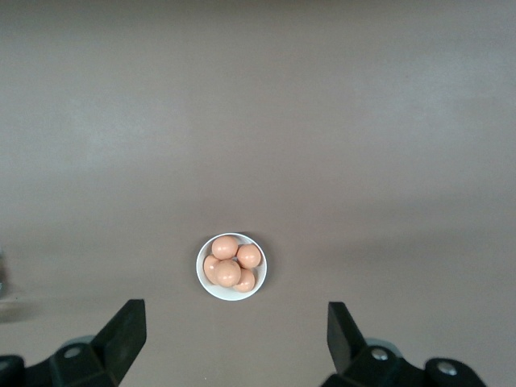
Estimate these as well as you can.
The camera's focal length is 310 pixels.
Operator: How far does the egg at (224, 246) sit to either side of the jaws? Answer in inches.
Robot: left by 1.7 inches
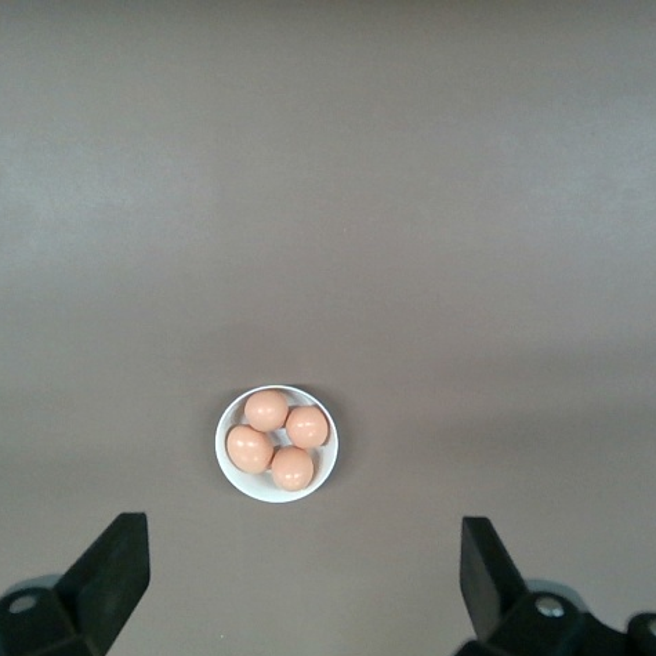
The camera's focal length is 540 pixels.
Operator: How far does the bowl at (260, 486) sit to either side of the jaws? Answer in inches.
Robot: left by 2.7 inches
